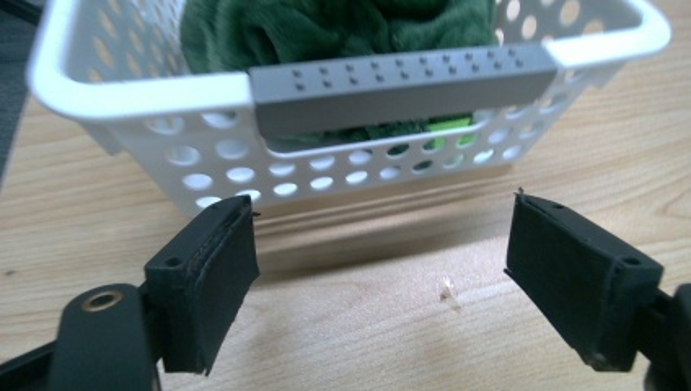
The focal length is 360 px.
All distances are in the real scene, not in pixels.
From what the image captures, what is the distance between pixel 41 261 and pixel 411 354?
0.144 m

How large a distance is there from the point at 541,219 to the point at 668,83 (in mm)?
208

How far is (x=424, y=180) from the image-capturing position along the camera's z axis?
0.538 ft

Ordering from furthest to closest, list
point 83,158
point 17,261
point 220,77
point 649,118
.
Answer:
point 649,118, point 83,158, point 17,261, point 220,77

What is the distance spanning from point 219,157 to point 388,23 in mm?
95

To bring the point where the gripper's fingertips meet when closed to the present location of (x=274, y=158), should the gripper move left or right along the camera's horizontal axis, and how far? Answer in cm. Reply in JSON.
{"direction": "left", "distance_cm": 3.3}

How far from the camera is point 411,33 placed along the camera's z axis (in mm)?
145

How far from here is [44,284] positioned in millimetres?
131

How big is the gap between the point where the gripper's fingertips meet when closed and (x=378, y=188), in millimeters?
48

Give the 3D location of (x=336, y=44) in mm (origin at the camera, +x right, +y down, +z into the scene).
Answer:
(-4, -59, 138)

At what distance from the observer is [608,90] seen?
0.206 metres

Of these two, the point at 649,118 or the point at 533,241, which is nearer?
the point at 533,241

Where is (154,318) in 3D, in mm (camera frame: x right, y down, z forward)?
(-34, 22, 62)

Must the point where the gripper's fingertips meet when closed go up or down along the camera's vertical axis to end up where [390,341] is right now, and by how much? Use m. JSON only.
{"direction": "down", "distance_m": 0.045}

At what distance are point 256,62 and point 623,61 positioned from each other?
11.7 cm

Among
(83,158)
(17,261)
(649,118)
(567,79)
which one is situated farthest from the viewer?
(649,118)

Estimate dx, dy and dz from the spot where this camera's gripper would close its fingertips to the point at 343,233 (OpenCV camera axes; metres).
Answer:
(-0.011, 0.008, 0.034)

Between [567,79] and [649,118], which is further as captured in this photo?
[649,118]

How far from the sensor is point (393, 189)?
0.160 metres

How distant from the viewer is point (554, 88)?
0.114 meters

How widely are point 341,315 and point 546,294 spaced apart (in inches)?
2.81

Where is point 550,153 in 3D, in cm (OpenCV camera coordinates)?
(10.3, -2.1, 17.7)

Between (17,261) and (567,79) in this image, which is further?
(17,261)

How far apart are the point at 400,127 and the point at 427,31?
1.50 inches

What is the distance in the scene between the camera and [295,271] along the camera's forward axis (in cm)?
13.8

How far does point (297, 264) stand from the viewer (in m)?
0.140

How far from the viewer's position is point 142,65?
138 mm
